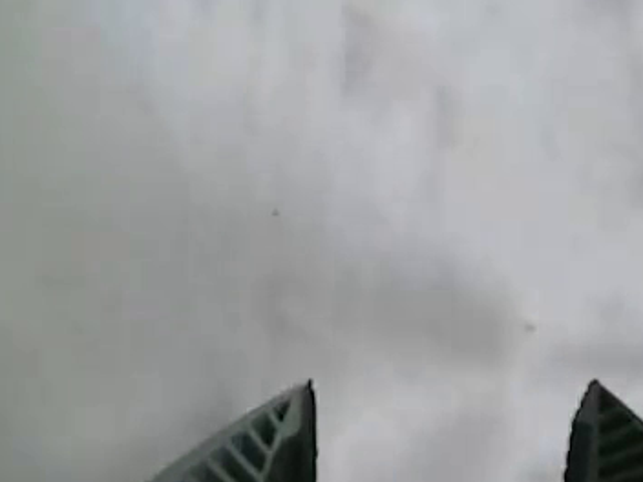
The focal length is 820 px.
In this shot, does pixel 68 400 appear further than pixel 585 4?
Yes

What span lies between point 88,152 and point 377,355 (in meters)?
0.06

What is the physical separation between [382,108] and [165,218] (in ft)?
0.14

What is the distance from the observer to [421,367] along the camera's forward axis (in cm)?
14.3

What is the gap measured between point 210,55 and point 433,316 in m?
0.06

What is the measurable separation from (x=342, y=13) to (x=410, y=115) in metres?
0.02

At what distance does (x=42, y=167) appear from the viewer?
15.3 centimetres

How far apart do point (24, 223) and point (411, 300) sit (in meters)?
0.07

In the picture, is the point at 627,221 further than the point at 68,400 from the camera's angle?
No

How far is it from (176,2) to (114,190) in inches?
1.37

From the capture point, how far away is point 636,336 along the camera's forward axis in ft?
0.44

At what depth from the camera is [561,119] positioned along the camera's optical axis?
0.13 m

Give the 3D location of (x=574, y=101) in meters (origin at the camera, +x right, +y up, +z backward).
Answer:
(0.041, 0.023, -0.132)

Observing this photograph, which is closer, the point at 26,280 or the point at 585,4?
the point at 585,4

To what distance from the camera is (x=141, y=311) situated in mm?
153

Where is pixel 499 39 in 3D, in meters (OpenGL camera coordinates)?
(0.029, 0.033, -0.134)

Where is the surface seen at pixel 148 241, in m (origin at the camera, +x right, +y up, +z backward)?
(-0.031, 0.000, -0.151)

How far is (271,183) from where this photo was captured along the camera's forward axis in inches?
5.69

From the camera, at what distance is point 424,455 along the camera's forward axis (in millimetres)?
145

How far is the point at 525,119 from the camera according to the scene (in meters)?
0.13

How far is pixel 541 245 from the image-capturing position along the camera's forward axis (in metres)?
0.14
